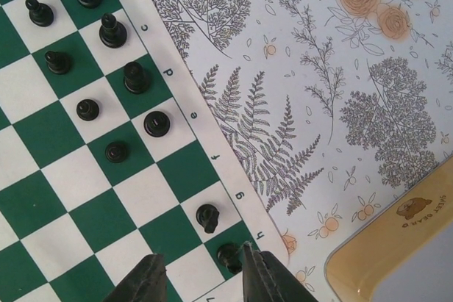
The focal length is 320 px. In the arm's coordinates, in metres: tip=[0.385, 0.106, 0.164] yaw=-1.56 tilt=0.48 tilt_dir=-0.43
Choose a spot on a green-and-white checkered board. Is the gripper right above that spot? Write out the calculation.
Green-and-white checkered board: pixel (29, 221)
Going straight down, the gripper lands at: (171, 200)
Gap right in the image ≈ -0.103 m
Gap up in the image ≈ -0.012 m
Image right, in the arm's axes = (cos(yaw), sin(yaw)) = (cos(-1.56), sin(-1.56)) = (0.011, -1.000)
Image up, in the arm's axes = (-sin(yaw), cos(yaw)) = (1.000, 0.011)
Move = gap right × image right + gap up × image up = -0.103 × (0.011, -1.000) + (-0.012) × (1.000, 0.011) = (-0.013, 0.103) m
New position = tip + move = (0.385, 0.106) + (-0.013, 0.103) = (0.372, 0.209) m
Distance to move = √((-0.013)² + 0.103²) = 0.104 m
Lined up (within 0.02 m)? 0.104 ≥ 0.02, so no
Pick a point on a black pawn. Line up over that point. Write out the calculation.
Black pawn: pixel (40, 12)
Going straight down, the gripper lands at: (171, 200)
Gap right in the image ≈ -0.089 m
Gap up in the image ≈ 0.133 m
Image right, in the arm's axes = (cos(yaw), sin(yaw)) = (cos(-1.56), sin(-1.56)) = (0.011, -1.000)
Image up, in the arm's axes = (-sin(yaw), cos(yaw)) = (1.000, 0.011)
Move = gap right × image right + gap up × image up = -0.089 × (0.011, -1.000) + 0.133 × (1.000, 0.011) = (0.132, 0.090) m
New position = tip + move = (0.385, 0.106) + (0.132, 0.090) = (0.517, 0.196) m
Distance to move = √(0.132² + 0.090²) = 0.160 m
Lined up to begin with (within 0.02 m)? 0.160 ≥ 0.02, so no
